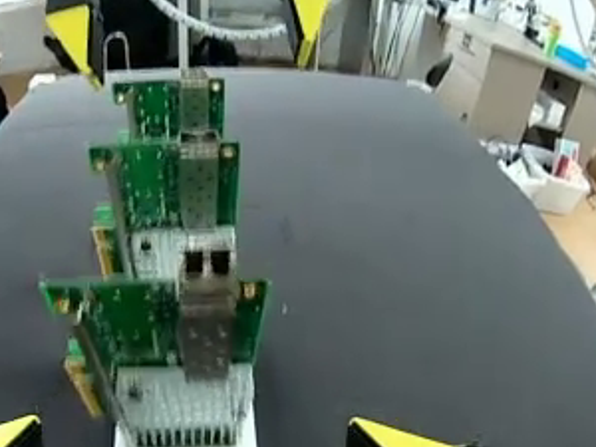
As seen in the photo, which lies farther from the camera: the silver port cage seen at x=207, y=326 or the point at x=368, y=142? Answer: The point at x=368, y=142 is further away.
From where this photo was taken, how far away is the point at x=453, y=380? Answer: Its depth is about 27.3 centimeters.
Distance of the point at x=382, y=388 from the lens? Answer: About 25.8 centimeters.
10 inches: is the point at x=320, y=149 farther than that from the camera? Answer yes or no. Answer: Yes
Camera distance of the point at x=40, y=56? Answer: That's 253.8 centimeters.
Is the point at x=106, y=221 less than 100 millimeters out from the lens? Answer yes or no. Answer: No
